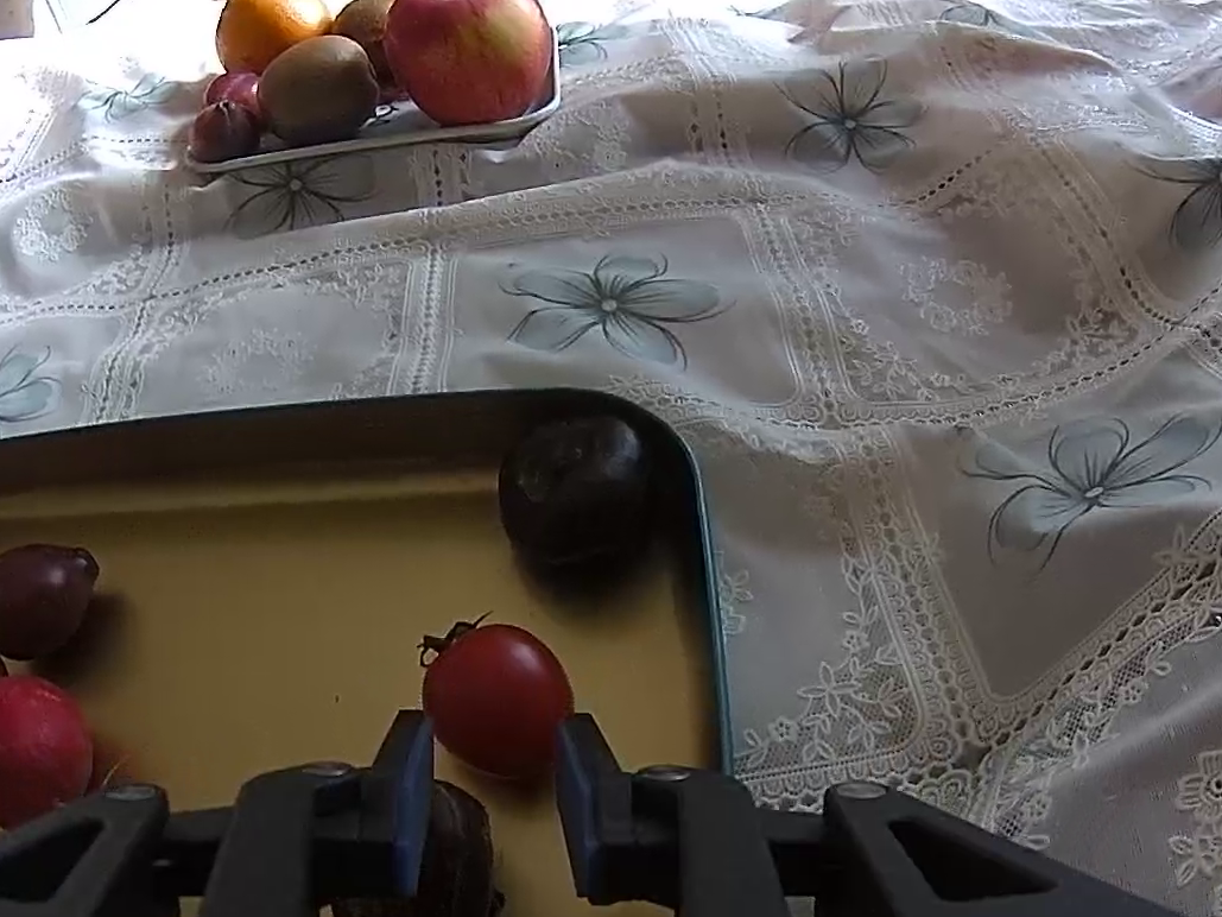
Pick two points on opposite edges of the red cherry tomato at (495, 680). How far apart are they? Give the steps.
True span ~ 3.4 cm
Endpoints: (466, 764), (515, 625)
Span in the image = sqrt((515 - 466)**2 + (764 - 625)**2) = 147 px
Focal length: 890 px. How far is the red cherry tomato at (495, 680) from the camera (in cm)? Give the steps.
Distance = focal length * true span / span in the image = 890 * 3.4 / 147 = 20.6 cm
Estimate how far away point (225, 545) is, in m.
0.268
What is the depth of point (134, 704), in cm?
23.8
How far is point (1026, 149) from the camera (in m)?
0.293
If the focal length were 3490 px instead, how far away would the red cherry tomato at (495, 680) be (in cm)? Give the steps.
Distance = focal length * true span / span in the image = 3490 * 3.4 / 147 = 80.7 cm
